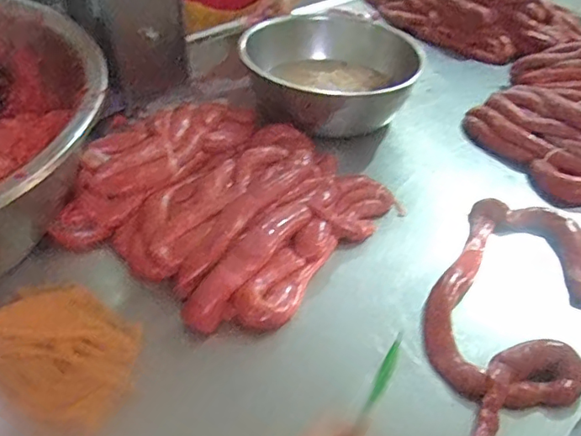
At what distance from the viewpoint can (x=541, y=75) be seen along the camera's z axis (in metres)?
1.033

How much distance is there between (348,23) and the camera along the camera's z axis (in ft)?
3.414

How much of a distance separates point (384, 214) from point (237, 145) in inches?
10.45

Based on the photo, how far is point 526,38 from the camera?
1.246 metres

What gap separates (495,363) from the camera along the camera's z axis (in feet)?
1.898

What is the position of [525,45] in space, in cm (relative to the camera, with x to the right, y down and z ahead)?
(55.5, -40.5, 126.0)

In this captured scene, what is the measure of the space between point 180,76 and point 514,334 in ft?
2.591

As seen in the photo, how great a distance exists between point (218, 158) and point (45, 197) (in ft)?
0.844

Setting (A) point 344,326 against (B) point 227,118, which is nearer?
(A) point 344,326

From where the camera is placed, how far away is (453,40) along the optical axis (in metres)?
1.296

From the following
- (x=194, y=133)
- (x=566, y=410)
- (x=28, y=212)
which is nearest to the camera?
(x=566, y=410)

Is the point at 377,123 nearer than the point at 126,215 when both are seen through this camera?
No

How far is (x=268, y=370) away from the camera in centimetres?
61.4

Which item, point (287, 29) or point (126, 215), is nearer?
point (126, 215)

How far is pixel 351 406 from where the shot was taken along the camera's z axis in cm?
60.4

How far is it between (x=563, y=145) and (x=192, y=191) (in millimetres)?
621

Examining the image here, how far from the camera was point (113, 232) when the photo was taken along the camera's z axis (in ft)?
2.373

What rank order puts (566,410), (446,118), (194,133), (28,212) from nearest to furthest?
(566,410) → (28,212) → (194,133) → (446,118)

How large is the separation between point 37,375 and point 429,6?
1202 millimetres

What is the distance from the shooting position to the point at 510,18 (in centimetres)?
124.3

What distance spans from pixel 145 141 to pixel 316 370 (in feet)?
1.343

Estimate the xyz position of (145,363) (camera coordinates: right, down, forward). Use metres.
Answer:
(-0.158, 0.159, 0.584)

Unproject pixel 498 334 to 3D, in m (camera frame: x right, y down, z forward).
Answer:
(0.403, 0.227, 1.016)
